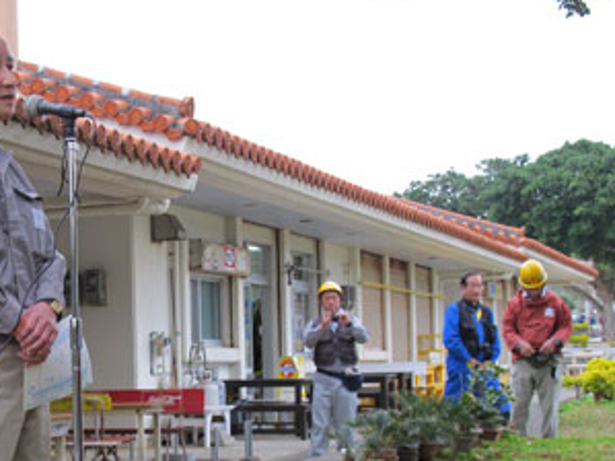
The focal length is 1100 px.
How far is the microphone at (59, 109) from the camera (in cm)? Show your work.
Edge pixels: (25, 99), (86, 116)
Actual size across the view ≈ 20.8 cm
Apparent size = √((86 − 25)² + (116 − 99)²) = 63 px
Distance = focal length × actual size ÷ apparent size = 1100 × 20.8 ÷ 63 = 363.2 cm
